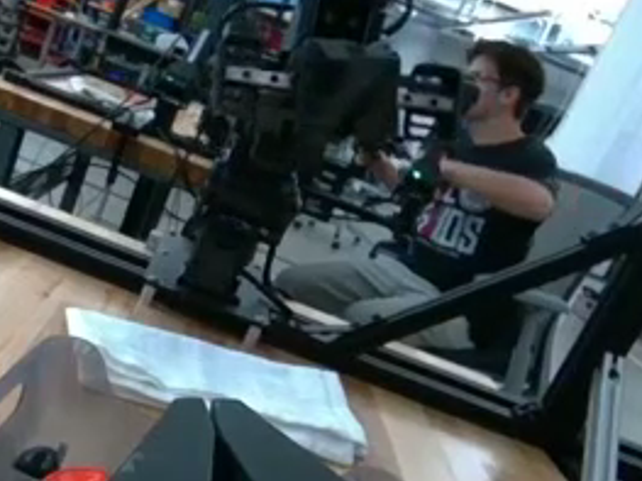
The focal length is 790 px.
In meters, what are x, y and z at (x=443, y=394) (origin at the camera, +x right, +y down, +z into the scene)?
(0.115, 0.152, 0.808)

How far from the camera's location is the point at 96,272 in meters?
0.742

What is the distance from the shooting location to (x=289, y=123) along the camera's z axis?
1.935 feet

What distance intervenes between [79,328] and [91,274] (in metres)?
0.167

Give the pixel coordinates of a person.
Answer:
[499, 128]

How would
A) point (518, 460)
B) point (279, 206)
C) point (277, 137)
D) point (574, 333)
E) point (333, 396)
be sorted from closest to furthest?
point (277, 137)
point (333, 396)
point (279, 206)
point (518, 460)
point (574, 333)

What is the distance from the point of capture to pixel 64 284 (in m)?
0.683

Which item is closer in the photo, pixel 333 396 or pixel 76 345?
pixel 76 345

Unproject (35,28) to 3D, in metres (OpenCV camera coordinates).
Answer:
(-1.680, -1.261, 4.526)

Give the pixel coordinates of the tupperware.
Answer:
(35,455)

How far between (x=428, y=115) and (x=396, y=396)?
29.3cm

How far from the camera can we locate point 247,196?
70.4cm

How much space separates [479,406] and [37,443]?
52.5 centimetres

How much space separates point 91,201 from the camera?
7.509 ft

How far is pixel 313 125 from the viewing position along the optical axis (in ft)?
1.905

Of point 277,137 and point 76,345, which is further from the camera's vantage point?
point 277,137

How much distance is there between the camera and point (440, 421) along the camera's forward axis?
0.767m

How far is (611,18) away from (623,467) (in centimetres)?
463.0

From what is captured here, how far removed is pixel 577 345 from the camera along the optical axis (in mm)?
800
